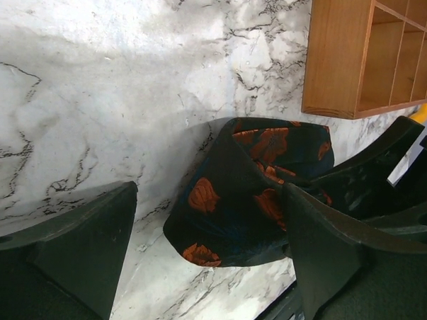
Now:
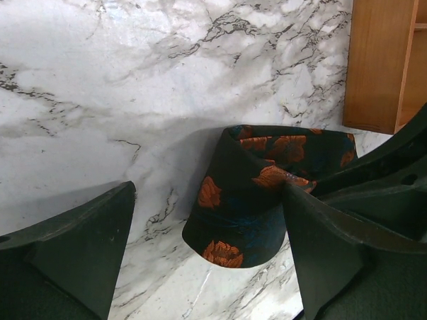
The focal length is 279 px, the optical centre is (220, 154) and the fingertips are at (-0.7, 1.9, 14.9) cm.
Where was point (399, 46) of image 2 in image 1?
[360, 23]
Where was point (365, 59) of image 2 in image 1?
[326, 39]
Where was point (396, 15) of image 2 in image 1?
out of view
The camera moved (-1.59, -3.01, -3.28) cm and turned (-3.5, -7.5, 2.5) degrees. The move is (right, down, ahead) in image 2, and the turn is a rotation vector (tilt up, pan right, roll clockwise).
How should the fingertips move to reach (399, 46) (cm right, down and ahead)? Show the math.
In image 1: (360, 23)
Lens distortion: small
Without the rotation = (360, 23) rotated by (3.5, 7.5, -2.5) degrees = (408, -18)
Disparity in y = -18 - 46 = -64 px
Pixels from centre = -18 - 154 = -172 px
Depth = (focal length * move down - pixels from centre * move ahead) / disparity = (279 * (-3.01) - (-172) * (-3.28)) / (-64) = (-839.79 - 564.16) / (-64) = -1403.95 / (-64) = 21.9 cm
Right of the camera: about 14.3 cm
Down from the camera: about -8.6 cm
From the fingertips = (right, down, depth) - fingertips = (14.3, -8.6, 21.9) - (-0.7, 1.9, 14.9) = (15.0, -10.5, 7.0) cm
Between the fingers? no
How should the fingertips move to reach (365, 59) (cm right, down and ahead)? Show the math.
In image 1: (326, 39)
Lens distortion: small
Without the rotation = (326, 39) rotated by (3.5, 7.5, -2.5) degrees = (368, 5)
Disparity in y = 5 - 59 = -54 px
Pixels from centre = 5 - 154 = -149 px
Depth = (focal length * move down - pixels from centre * move ahead) / disparity = (279 * (-3.01) - (-149) * (-3.28)) / (-54) = (-839.79 - 488.72) / (-54) = -1328.51 / (-54) = 24.6 cm
Right of the camera: about 13.0 cm
Down from the camera: about -8.4 cm
From the fingertips = (right, down, depth) - fingertips = (13.0, -8.4, 24.6) - (-0.7, 1.9, 14.9) = (13.7, -10.3, 9.7) cm
Between the fingers? no
